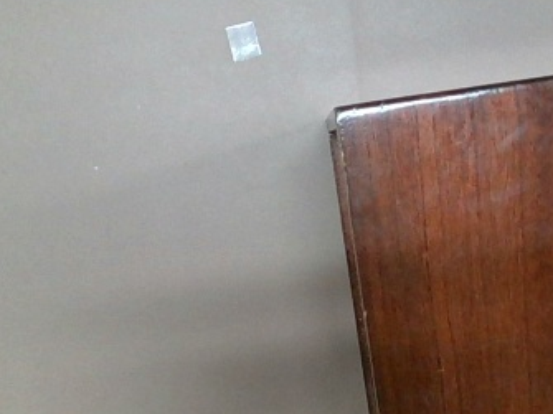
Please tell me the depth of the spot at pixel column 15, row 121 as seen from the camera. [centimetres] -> 55.4
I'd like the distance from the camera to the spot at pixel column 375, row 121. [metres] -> 0.335
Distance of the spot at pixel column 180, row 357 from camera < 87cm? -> yes
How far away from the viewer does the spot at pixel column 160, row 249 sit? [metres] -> 0.560
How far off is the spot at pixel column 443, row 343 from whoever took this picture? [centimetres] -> 34.6
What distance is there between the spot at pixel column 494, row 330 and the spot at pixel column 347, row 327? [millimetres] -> 225
